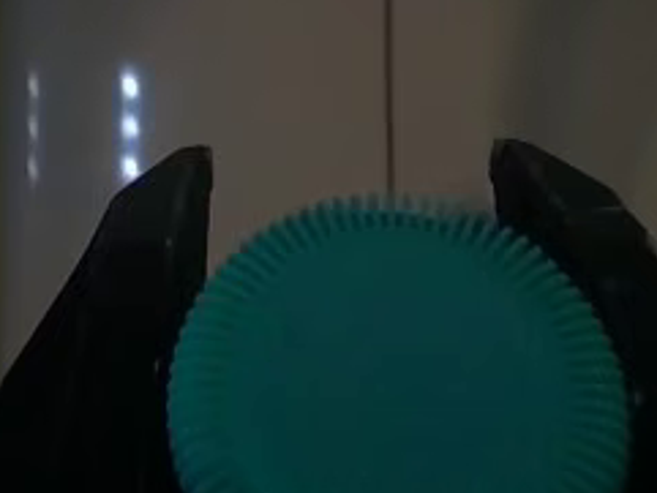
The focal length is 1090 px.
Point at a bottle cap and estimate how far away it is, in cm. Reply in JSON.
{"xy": [396, 442], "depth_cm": 6.6}
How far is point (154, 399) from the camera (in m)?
0.074
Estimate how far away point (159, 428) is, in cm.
7.3
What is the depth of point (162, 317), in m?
0.079
